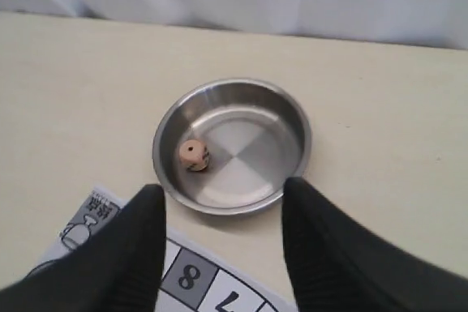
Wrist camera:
Verify: width of the tan cube > 2.1cm?

Yes.

distance from camera to the bowl?

49.7cm.

Find the depth of the tan cube.

45.8cm.

